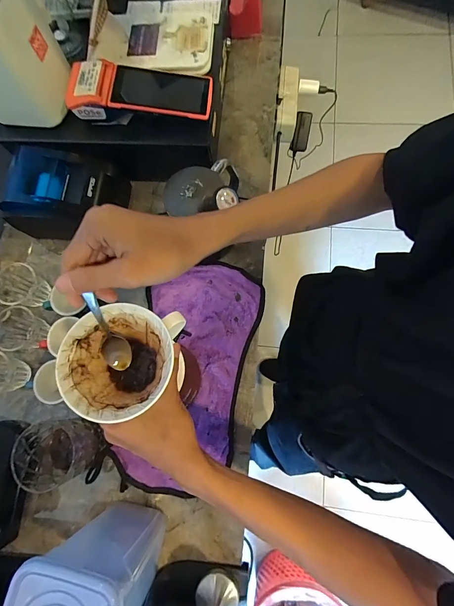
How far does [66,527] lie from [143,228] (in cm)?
47.8

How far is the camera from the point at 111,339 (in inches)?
12.73

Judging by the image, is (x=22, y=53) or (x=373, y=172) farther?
(x=22, y=53)

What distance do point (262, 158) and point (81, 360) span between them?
48.0 centimetres

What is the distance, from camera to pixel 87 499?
467mm

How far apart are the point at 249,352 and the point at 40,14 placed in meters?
0.58

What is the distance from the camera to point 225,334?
50.3 cm

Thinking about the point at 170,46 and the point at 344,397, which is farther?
the point at 170,46

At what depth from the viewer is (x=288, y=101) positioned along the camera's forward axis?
0.63 meters

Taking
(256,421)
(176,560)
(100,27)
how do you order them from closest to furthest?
(176,560), (100,27), (256,421)

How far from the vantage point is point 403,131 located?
175.8 cm

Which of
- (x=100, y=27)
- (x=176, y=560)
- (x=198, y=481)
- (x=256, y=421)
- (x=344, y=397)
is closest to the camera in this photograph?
(x=198, y=481)

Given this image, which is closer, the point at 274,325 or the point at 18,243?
the point at 18,243

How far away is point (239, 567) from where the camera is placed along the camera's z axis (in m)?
0.43

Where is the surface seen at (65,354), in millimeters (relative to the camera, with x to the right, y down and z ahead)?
(-161, 51, 313)

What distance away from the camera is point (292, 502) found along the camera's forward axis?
1.022 feet

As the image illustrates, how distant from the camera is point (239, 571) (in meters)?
0.43

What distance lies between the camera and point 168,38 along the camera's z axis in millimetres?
524

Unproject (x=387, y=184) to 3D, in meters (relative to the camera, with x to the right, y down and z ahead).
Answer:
(0.175, -0.129, 0.343)

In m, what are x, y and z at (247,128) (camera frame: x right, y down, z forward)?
(0.039, -0.340, 0.613)

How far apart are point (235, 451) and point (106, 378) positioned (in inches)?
9.31

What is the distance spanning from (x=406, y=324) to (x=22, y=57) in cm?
56.8

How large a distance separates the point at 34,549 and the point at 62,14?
85.7cm
